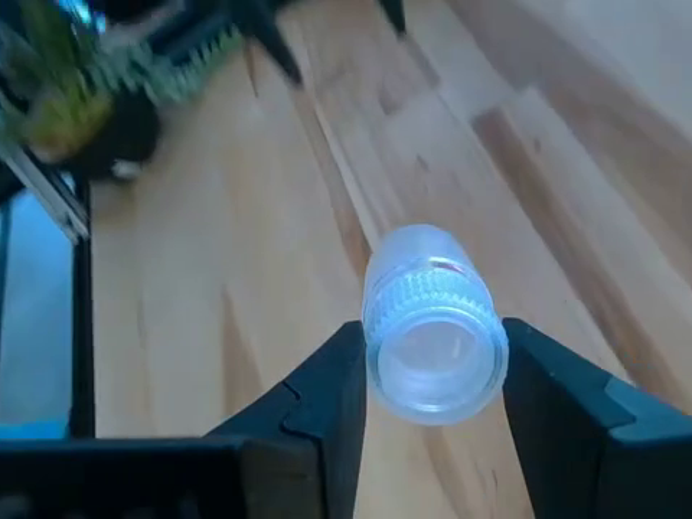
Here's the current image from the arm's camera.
Checking: how far is the surface at (426, 126) from my camera right now (cm)? Format: JSON
Answer: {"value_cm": 29.6}
Tell me the distance from the viewpoint to the surface at (466, 105). Report lengths in cm. Format: JSON
Answer: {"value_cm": 28.8}
From the camera's point of view, which is nearer: the surface at (169, 214) or the surface at (323, 296)? Format: JSON
Answer: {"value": "surface at (323, 296)"}
Is the surface at (95, 296) set back farther from the camera than the surface at (567, 327)? Format: JSON
Answer: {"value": true}
Taking 46 cm as the threshold, is the surface at (547, 280) beyond it from the camera? Format: JSON
Answer: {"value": false}
